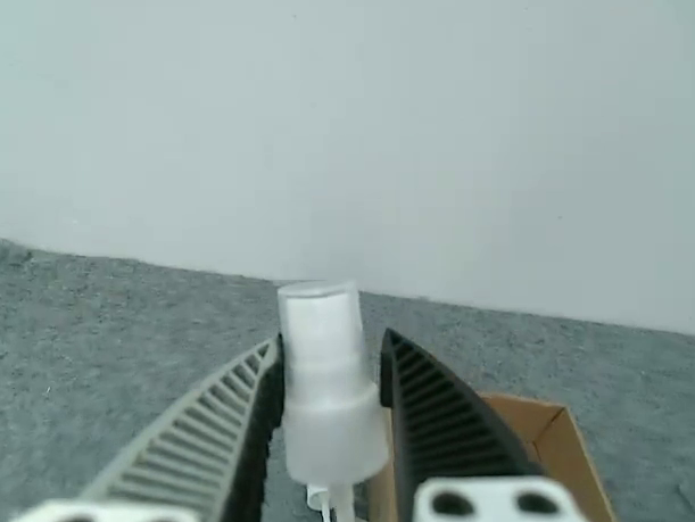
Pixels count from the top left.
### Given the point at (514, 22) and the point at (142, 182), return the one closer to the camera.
point at (514, 22)

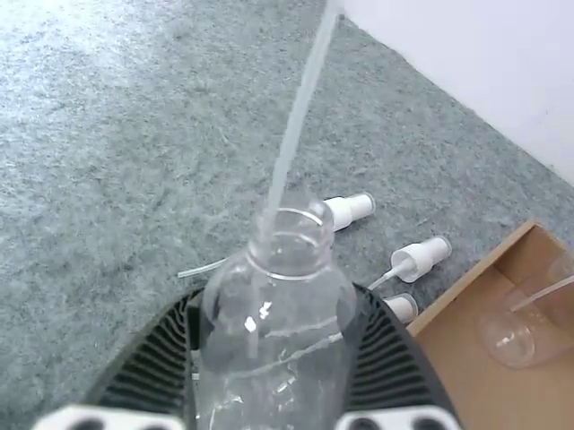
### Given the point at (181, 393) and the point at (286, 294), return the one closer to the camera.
point at (181, 393)

